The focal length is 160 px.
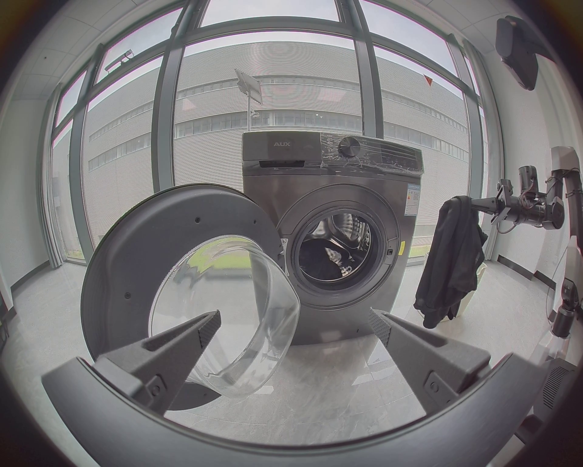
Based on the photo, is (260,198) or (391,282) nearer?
(260,198)

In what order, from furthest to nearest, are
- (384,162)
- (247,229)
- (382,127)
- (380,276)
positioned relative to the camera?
(382,127) > (380,276) > (384,162) > (247,229)

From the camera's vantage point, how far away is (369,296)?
55.8 cm

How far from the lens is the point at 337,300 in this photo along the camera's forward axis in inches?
21.78

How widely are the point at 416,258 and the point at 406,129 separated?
46.82 inches

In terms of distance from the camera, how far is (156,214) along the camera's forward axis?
0.478 ft

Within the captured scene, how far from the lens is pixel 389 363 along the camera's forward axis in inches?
18.96

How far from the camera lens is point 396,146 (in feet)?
1.316

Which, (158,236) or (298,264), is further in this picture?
(298,264)

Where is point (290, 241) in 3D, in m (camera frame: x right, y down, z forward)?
(-0.004, 0.027, 0.475)

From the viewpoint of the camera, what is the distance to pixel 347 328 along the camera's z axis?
0.606 m

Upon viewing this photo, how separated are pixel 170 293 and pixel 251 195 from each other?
0.317 metres

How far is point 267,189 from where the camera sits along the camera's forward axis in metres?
0.417

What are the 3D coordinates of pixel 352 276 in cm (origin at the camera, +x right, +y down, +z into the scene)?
(24.1, 17.5, 58.1)

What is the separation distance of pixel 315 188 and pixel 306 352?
2.203ft

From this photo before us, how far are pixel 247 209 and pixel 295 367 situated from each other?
2.116 feet

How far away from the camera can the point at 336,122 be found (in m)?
0.951

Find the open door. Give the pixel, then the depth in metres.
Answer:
(182, 280), 0.177 metres
